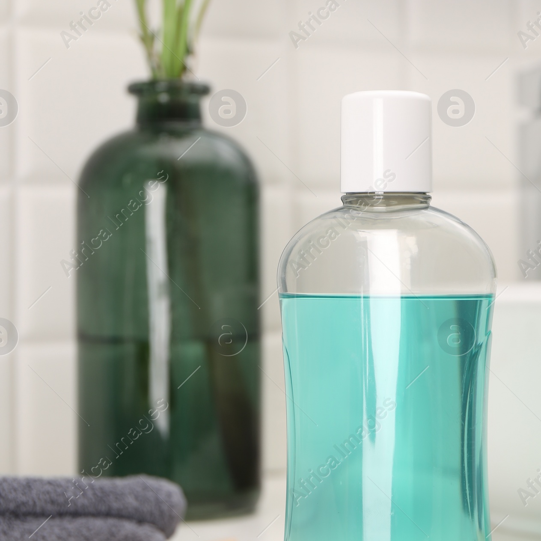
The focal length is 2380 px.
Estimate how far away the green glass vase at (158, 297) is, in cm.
106.4
